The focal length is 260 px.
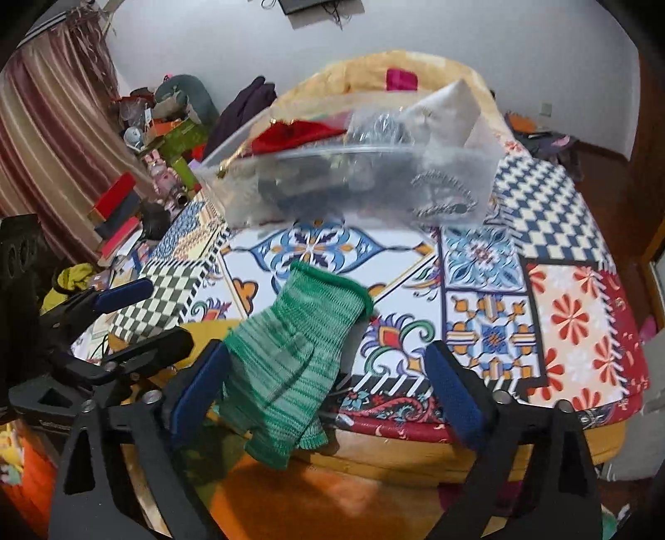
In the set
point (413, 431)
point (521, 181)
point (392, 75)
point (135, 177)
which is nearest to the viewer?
point (413, 431)

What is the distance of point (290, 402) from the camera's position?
0.358 ft

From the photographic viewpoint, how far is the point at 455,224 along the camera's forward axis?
0.185 metres

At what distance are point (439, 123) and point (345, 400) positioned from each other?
0.226 metres

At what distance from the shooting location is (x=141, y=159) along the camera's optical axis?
53.22 inches

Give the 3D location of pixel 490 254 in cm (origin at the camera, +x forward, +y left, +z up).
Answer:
(16.7, -12.6, 1.6)

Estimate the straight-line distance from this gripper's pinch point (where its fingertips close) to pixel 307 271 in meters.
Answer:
0.049

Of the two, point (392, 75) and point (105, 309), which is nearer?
point (105, 309)

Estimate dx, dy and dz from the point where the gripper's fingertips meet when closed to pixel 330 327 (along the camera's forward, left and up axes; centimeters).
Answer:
(0.7, -0.2, 0.9)

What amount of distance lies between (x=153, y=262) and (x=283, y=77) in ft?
5.003

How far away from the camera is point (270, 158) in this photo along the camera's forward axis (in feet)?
0.585

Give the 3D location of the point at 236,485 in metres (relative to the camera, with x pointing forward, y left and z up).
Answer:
(0.115, 0.056, -0.133)

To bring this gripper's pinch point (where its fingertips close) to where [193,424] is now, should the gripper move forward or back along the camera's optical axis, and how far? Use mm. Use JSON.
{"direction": "back", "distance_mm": 61}

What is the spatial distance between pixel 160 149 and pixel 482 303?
182.4cm

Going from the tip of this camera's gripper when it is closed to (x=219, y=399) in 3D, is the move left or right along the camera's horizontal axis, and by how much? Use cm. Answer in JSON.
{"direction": "left", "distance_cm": 5.3}

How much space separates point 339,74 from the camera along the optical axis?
0.560 metres

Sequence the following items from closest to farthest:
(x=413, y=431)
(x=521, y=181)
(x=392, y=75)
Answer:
(x=413, y=431)
(x=521, y=181)
(x=392, y=75)

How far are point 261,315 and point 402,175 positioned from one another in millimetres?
129

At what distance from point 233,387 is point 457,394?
3.79 inches

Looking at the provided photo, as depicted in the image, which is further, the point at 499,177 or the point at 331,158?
the point at 499,177

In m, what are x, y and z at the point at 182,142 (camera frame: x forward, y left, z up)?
(1.312, 0.919, 0.862)

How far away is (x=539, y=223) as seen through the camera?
0.170 meters

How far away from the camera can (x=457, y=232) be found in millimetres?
185

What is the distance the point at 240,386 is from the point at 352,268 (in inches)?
4.59

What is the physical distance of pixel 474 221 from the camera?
0.175 meters

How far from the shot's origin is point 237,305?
19.7 centimetres

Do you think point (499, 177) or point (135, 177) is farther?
point (135, 177)
